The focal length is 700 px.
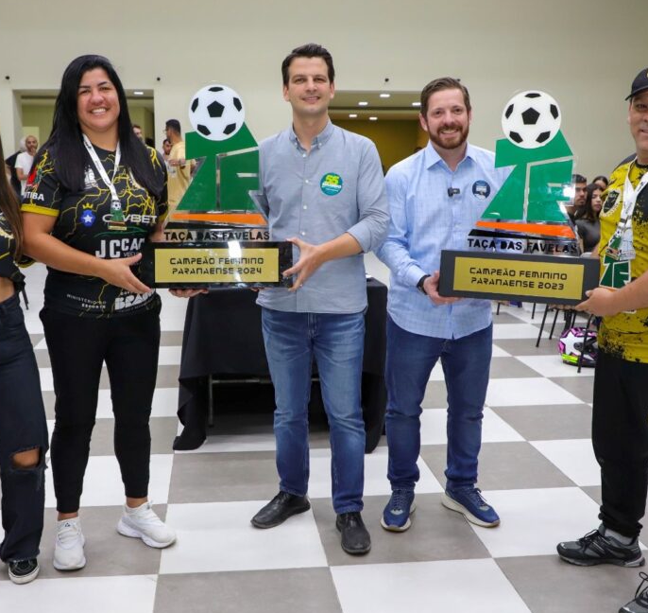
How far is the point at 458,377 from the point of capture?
2247 mm

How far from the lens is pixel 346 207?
205cm

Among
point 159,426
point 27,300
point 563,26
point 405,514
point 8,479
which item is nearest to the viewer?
point 8,479

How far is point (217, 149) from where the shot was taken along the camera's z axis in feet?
7.12

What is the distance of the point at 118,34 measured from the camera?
10.3m

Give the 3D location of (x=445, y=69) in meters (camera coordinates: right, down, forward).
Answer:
(1.87, -3.64, 10.72)

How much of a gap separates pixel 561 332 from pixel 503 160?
3.42 meters

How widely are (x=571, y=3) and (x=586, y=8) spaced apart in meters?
0.25

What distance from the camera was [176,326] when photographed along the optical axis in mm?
5209

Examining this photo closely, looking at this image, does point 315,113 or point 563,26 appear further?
point 563,26

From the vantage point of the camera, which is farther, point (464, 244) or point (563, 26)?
point (563, 26)

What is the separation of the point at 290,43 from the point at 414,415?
9.25 meters

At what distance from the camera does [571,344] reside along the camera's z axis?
4397 millimetres

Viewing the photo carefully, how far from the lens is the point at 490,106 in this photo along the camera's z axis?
35.5 ft

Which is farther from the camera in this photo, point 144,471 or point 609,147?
point 609,147

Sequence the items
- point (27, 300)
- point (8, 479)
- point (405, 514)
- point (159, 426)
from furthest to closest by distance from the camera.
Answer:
point (27, 300) > point (159, 426) > point (405, 514) > point (8, 479)

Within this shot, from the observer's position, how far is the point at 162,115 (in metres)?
10.6

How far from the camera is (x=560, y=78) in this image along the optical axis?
426 inches

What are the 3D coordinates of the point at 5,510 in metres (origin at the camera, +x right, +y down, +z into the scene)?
(-0.88, 0.56, 1.93)

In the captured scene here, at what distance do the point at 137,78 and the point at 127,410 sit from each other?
9408 mm

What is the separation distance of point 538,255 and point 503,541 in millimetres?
936

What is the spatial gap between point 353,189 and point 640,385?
951 millimetres

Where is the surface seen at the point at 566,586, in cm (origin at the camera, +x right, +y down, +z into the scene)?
(69, 79, 197)
